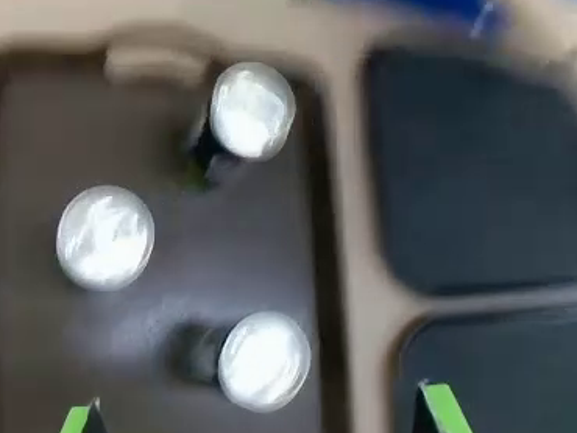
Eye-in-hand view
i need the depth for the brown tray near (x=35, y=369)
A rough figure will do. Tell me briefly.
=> That's 37 centimeters.
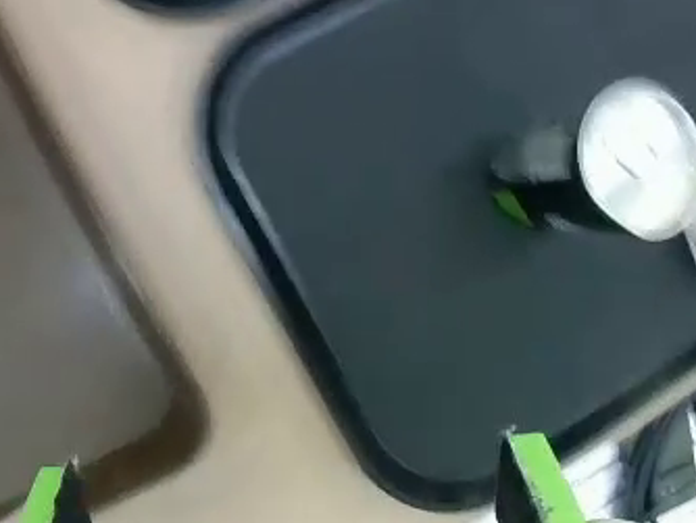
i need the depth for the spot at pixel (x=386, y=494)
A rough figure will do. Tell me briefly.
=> That's 38 centimeters.
